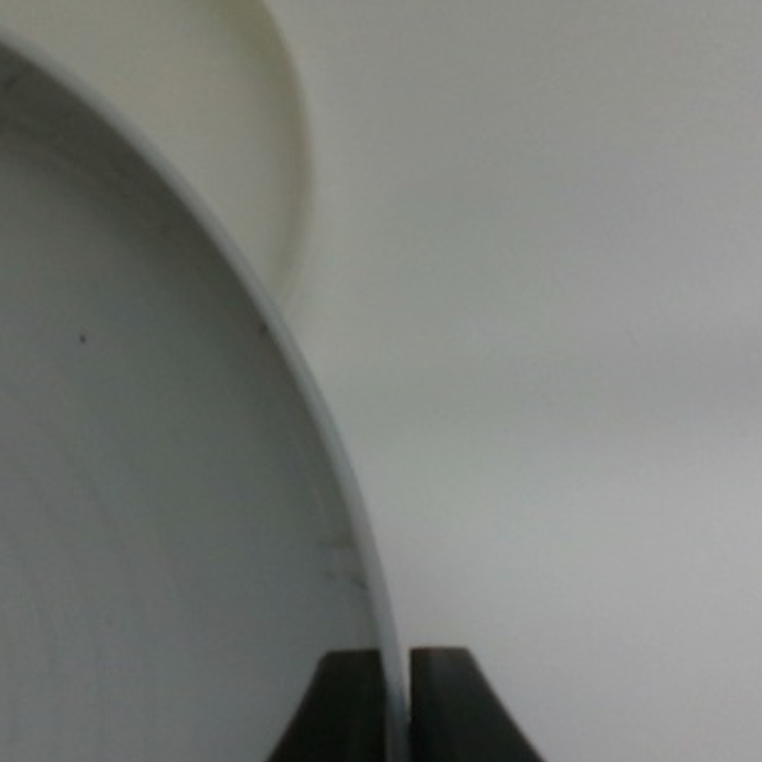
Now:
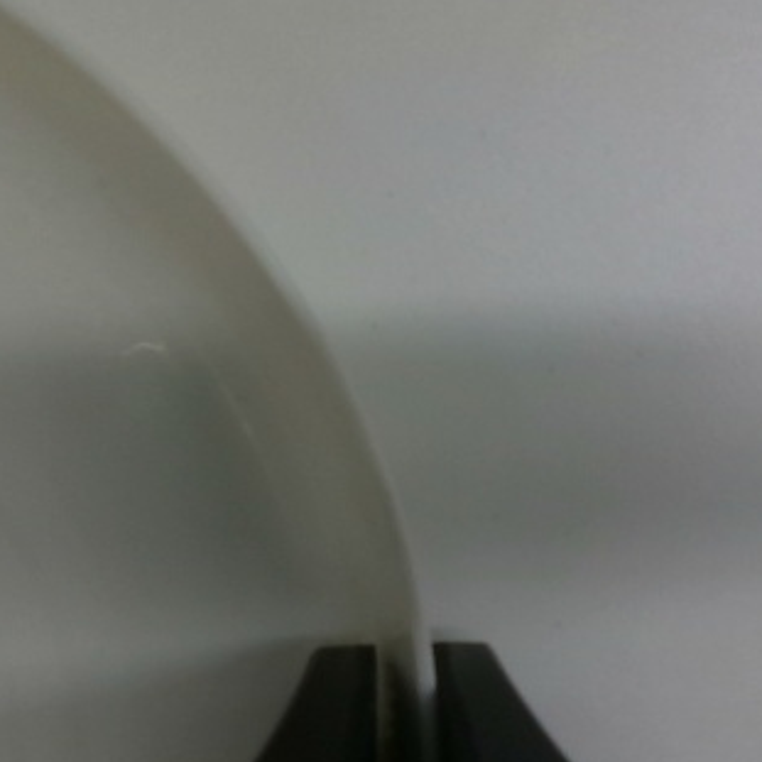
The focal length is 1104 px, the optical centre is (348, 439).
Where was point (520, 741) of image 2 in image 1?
on the gripper
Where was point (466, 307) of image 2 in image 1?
[313, 139]
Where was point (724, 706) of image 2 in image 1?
[419, 277]
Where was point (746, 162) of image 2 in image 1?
[414, 85]
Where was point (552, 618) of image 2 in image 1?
[349, 248]
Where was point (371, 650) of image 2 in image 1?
on the gripper
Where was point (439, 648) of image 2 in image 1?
on the gripper
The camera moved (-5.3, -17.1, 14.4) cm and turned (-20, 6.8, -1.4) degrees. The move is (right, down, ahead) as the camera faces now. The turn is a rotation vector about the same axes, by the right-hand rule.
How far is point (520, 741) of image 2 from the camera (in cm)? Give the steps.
Same point in image 1: it moves with the camera, so can't triangulate
Depth ≈ 9.3 cm
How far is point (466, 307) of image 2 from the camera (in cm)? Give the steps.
Same point in image 1: (313, 139)
Lens distortion: small
With the camera's turn undone = (313, 139) rotated by (20, -6.8, 1.4) degrees = (175, -350)
Shift in y = -350 - 307 = -657 px
Pixels from centre = -350 - 439 = -789 px
Depth = (focal length × move down - pixels from centre × move ahead) / shift = (1104 × (-17.1) - (-789) × 14.4) / (-657) = (-18878.4 - (-11361.6)) / (-657) = -7516.8 / (-657) = 11.4 cm
